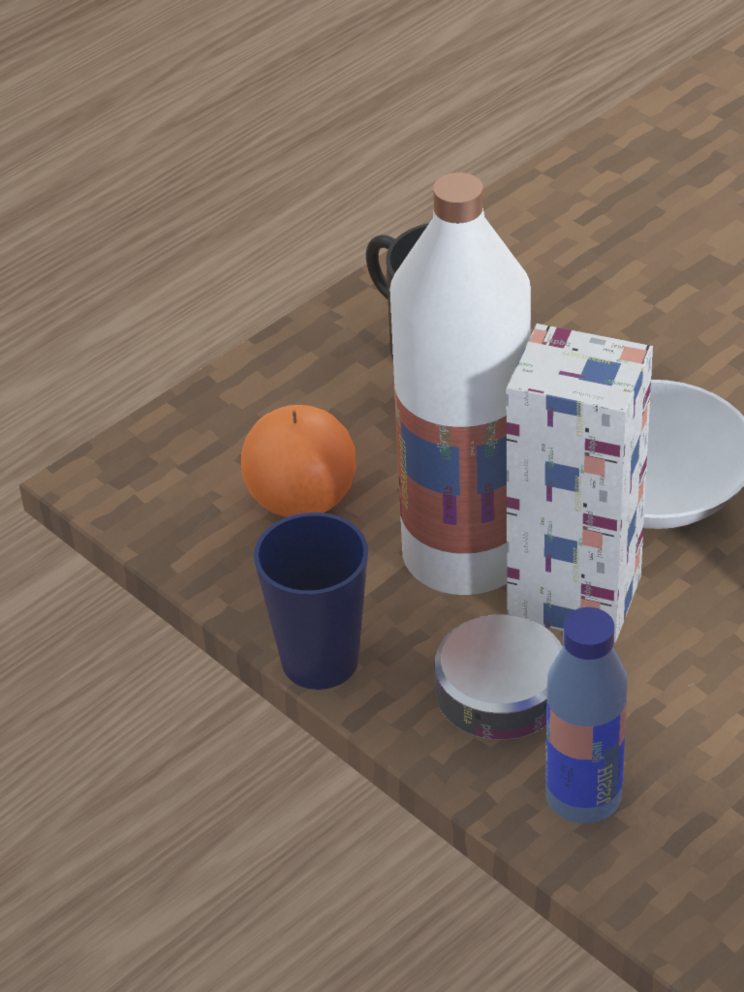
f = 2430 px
[request] How much distance lies between the box @ [575, 475] and the can @ [495, 676], point to point? In meters, please.
[reply] 0.14
[request] Of the bottle @ [585, 720] and the point at [194, 848], which has the smaller depth?
[reply] bottle @ [585, 720]
[request] The point at [93, 590] further away than the can @ [495, 676]? Write 1 for yes and 0 for no.
[reply] 1
[request] Looking at this photo, is the point at [46, 925] farther from the camera than the point at [667, 472]? Write 1 for yes and 0 for no.
[reply] 1
[request] For the log: distance between the bottle @ [585, 720] and the point at [667, 472]? In meters, please.
[reply] 0.33
[request] Verify: the point at [313, 507] has smaller depth from the camera than the point at [739, 43]. Write 1 for yes and 0 for no.
[reply] 1
[request] distance camera the box @ [575, 475]
In meters, please.
[reply] 1.52
[request] the depth at the point at [477, 749]? In meters, please.
[reply] 1.55
